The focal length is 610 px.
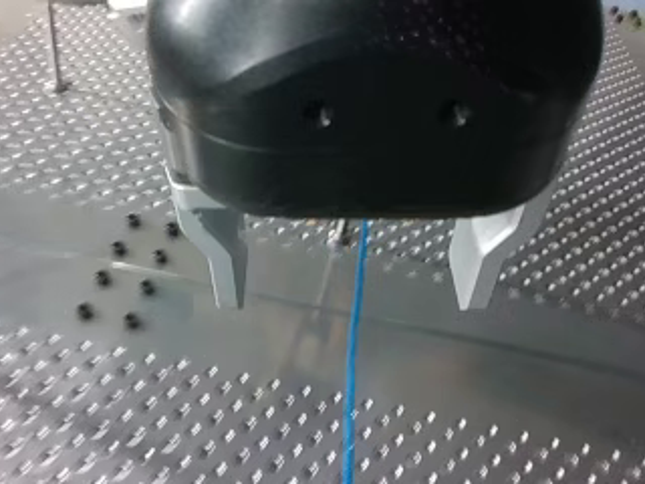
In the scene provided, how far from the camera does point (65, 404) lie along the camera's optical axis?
0.344 meters

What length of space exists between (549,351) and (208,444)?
25.1cm

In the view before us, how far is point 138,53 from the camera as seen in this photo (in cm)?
63.6

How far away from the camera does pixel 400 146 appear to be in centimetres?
8.1

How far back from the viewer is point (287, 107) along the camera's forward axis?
7.6 centimetres

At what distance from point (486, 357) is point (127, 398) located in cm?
24.1

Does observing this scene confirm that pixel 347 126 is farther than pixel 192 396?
No

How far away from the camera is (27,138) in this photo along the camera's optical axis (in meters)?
0.510

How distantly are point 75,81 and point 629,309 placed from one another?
1.725 ft

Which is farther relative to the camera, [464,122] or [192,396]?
[192,396]

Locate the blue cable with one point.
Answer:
(351, 364)

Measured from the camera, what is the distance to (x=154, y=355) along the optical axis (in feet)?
1.240

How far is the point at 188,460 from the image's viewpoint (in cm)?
33.2

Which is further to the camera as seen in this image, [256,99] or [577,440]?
[577,440]

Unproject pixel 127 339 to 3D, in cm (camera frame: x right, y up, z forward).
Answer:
(-12.4, -6.2, 38.4)

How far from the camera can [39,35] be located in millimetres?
627

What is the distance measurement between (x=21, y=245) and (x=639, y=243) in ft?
1.667

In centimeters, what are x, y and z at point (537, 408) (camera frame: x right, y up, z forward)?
(14.1, -10.9, 40.5)
